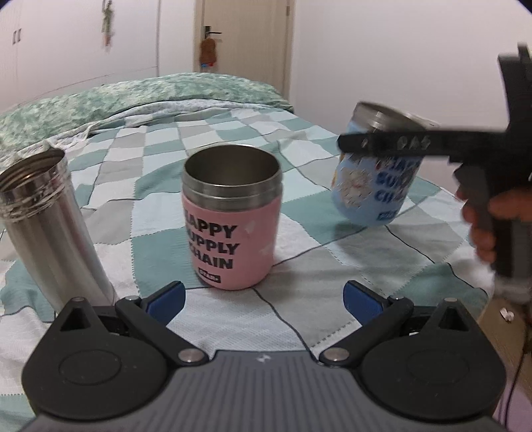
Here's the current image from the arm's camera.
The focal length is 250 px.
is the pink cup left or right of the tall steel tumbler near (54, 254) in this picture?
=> Right.
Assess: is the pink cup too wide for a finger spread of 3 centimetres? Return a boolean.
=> True
